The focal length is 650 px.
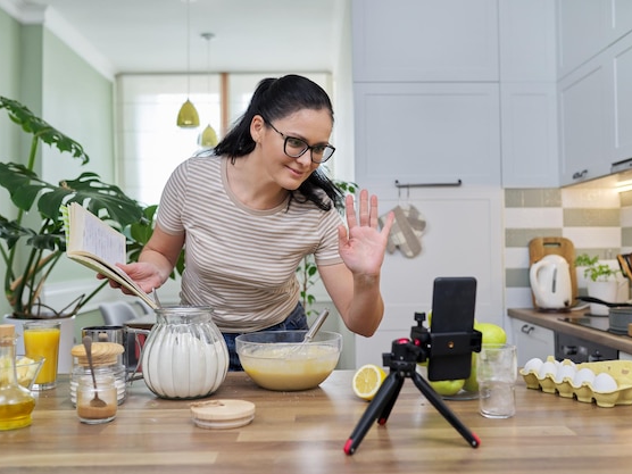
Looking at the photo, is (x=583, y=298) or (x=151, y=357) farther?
(x=583, y=298)

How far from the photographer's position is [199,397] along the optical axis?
1292 millimetres

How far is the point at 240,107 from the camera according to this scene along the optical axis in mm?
6421

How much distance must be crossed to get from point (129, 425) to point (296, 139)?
0.75 metres

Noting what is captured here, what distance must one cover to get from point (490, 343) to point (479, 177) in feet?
7.81

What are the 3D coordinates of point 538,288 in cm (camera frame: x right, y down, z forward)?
(113, 26, 332)

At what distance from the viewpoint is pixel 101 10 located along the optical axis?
15.9ft

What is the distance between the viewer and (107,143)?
20.6ft

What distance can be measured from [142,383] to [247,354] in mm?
262

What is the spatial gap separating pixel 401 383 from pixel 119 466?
0.44m

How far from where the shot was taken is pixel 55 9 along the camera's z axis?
4.82 metres

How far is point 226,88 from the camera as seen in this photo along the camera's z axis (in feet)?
21.1

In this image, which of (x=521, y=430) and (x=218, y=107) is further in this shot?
(x=218, y=107)

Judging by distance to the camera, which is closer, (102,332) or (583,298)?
(102,332)

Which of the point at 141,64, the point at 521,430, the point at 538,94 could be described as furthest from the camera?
the point at 141,64

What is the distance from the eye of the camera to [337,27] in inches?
205

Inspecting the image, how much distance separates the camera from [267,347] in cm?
139

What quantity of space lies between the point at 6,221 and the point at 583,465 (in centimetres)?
273

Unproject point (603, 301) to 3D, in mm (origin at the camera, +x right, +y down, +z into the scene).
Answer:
(1277, 288, 2894)

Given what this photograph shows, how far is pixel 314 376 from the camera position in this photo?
135 cm

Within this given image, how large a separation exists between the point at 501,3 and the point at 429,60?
504 mm

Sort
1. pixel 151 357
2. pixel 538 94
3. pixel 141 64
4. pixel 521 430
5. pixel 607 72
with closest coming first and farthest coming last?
pixel 521 430
pixel 151 357
pixel 607 72
pixel 538 94
pixel 141 64

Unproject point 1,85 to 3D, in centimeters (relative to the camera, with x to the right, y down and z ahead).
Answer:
(-218, -105, 453)
